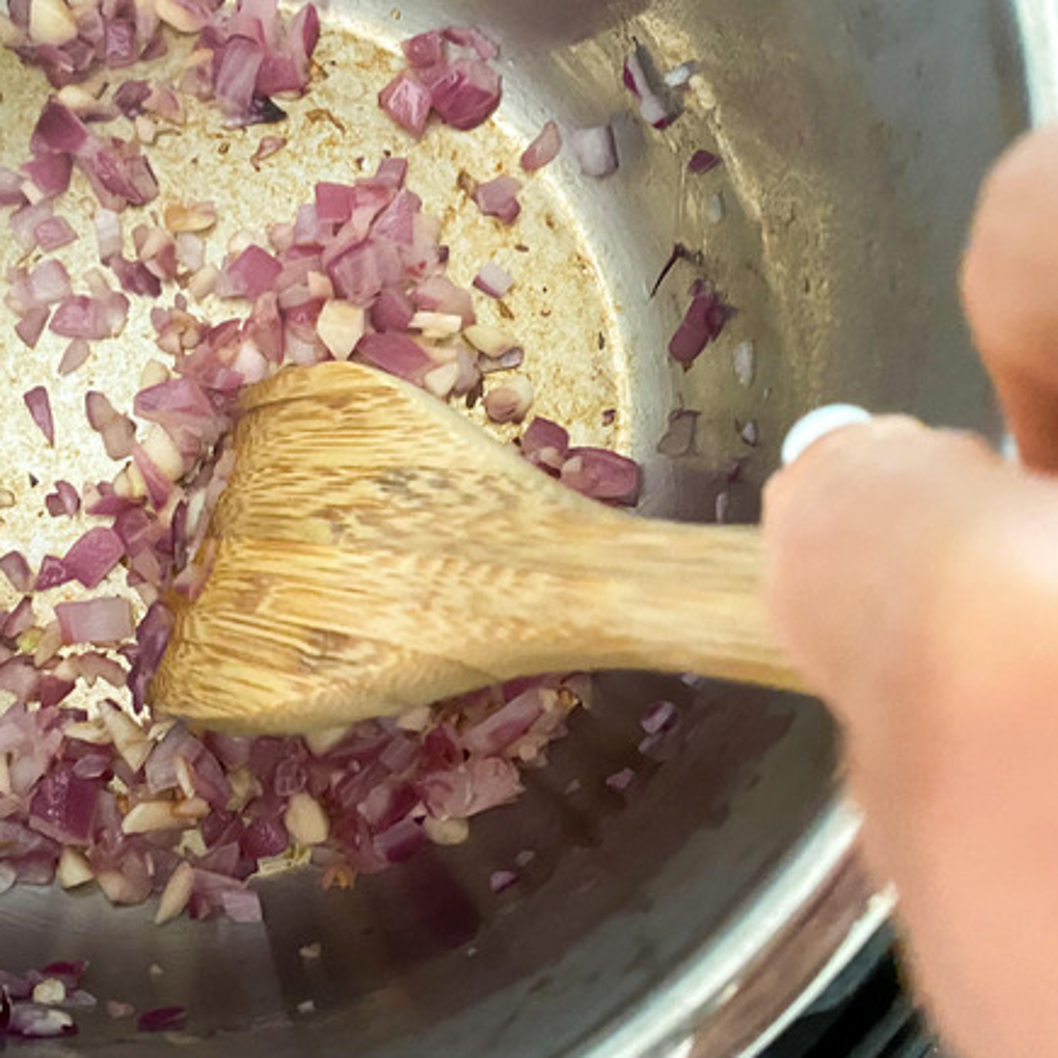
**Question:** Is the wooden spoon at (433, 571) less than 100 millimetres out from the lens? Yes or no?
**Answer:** no

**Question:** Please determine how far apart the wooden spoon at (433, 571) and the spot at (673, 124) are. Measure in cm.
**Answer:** About 13.5 centimetres apart.

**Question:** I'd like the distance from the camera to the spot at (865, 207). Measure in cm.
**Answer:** I'd say 25.9 centimetres.

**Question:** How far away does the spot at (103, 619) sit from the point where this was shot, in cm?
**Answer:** I'd estimate 32.1 centimetres.

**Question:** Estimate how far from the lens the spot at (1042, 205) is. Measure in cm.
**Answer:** That's 14.6 centimetres.

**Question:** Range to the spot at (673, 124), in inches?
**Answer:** Looks like 12.3 inches.

